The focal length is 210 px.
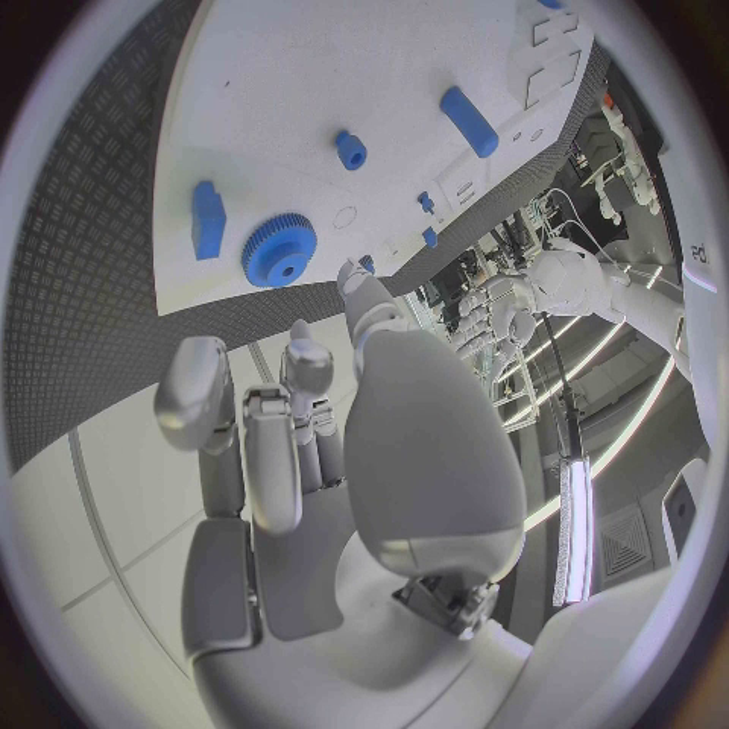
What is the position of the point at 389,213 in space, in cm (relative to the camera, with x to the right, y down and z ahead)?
(3.4, -13.3, 20.2)

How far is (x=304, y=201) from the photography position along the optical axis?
124mm

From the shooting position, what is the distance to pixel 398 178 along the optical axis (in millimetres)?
153

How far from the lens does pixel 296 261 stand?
0.476 feet

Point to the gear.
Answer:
(278, 251)

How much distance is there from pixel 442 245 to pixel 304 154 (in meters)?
0.44

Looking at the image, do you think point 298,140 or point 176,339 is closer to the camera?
point 298,140

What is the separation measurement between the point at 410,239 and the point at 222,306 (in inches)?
10.99

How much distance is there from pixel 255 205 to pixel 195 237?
4.4cm

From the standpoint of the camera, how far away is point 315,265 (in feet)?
0.71

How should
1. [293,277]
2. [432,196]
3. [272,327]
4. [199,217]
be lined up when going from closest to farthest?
[199,217] → [293,277] → [432,196] → [272,327]

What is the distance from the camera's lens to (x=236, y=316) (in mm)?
209

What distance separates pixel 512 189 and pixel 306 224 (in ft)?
1.53

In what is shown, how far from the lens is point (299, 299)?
284 mm

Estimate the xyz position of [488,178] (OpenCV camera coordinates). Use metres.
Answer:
(0.186, -0.215, 0.215)

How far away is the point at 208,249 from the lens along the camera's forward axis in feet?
0.26

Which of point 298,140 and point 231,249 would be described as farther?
point 231,249

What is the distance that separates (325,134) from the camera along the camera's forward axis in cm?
8.4
